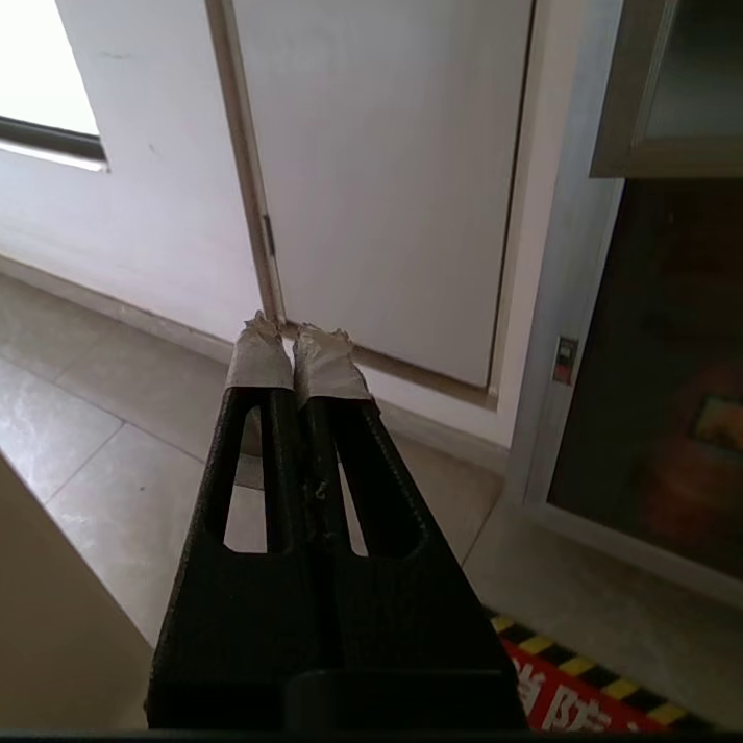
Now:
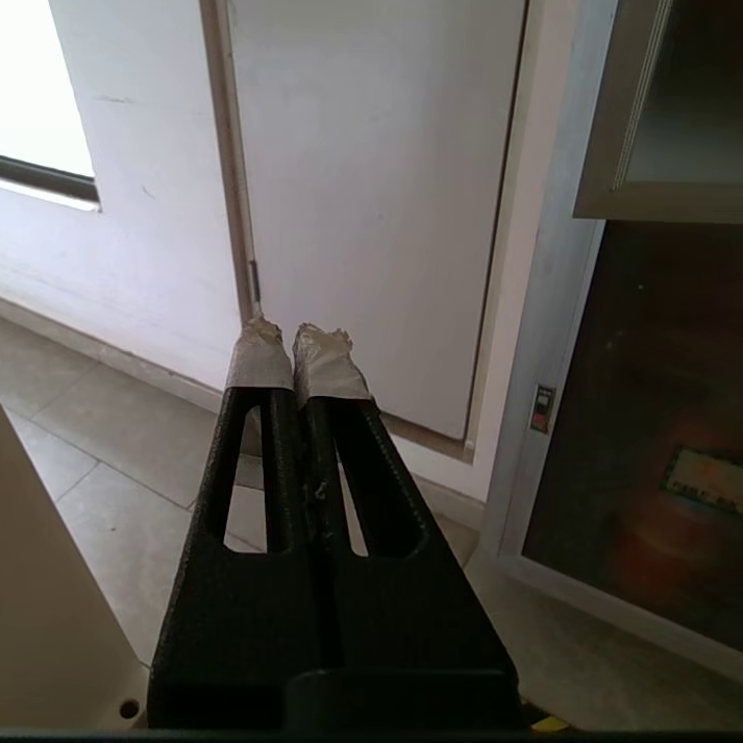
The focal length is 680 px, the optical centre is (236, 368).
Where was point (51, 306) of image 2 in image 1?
[67, 268]
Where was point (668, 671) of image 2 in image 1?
[696, 610]
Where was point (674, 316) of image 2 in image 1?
[702, 263]
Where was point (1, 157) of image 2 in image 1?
[5, 119]
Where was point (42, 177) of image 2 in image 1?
[47, 138]
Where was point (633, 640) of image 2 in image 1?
[660, 580]
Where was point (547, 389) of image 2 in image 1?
[569, 341]
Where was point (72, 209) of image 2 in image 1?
[80, 170]
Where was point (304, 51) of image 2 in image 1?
out of view
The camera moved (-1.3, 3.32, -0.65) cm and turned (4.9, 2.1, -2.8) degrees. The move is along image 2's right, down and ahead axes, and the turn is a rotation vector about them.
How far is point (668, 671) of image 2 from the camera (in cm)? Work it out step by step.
Same point in image 1: (696, 610)
Lens distortion: too large to triangulate
Depth ≈ 118.3 cm
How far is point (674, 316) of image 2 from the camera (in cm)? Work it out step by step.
Same point in image 1: (702, 263)
Lens distortion: small
Without the rotation = (702, 263) rotated by (-4.9, -2.1, 2.8) degrees = (666, 345)
Parallax in y = 345 - 316 = 29 px
Pixels from centre = 345 - 368 = -23 px
Depth = (focal length · move down - pixels from centre · move ahead) / parallax = (680 · 3.32 - (-23) · (-0.65)) / 29 = (2257.6 - 14.95) / 29 = 2242.65 / 29 = 77.3 cm
